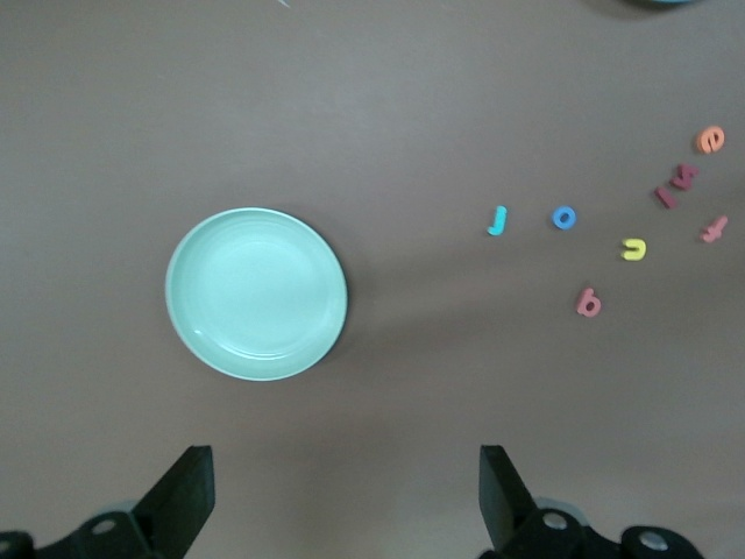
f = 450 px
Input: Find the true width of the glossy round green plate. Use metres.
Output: 0.198 meters
